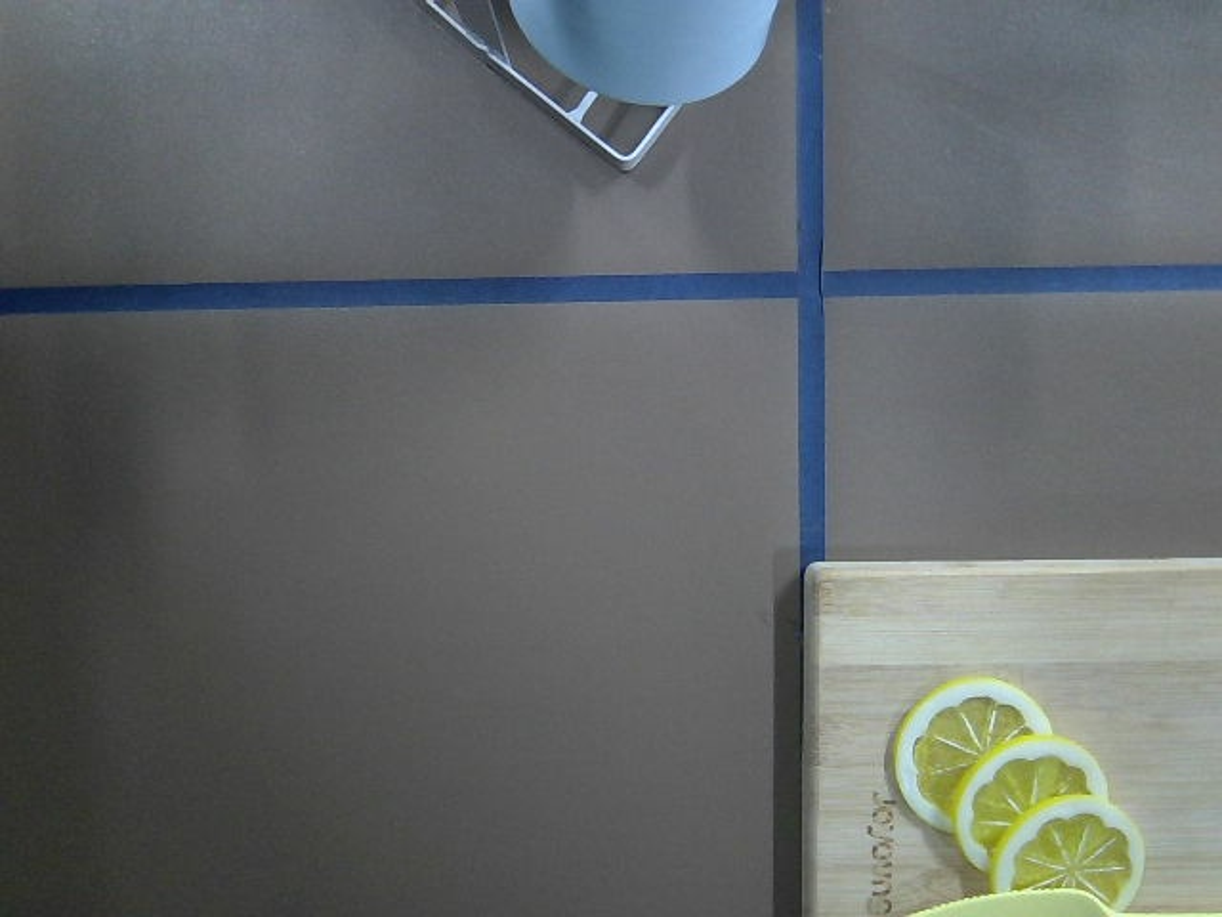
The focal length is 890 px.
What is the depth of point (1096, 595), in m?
0.329
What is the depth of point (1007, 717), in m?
0.326
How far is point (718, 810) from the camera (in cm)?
34.7
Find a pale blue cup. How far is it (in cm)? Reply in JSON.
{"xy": [652, 52], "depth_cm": 22.7}
